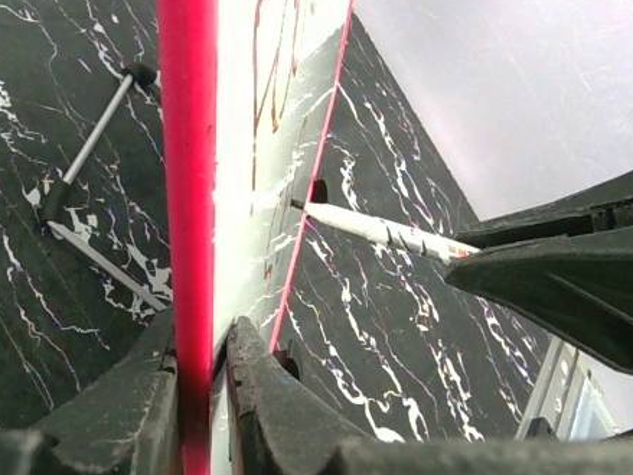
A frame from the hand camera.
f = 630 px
the surface at (182,407) observed depth: 11.6 cm.
distance from camera to the thin grey metal rod at pixel (101,126): 34.2 cm.
distance from camera to the surface at (361,390): 43.8 cm.
depth margin the surface at (390,88) over the surface at (392,269): 17.9 cm.
farther one between the surface at (199,397) and the surface at (185,19): The surface at (199,397).
depth at the surface at (424,127): 75.0 cm.
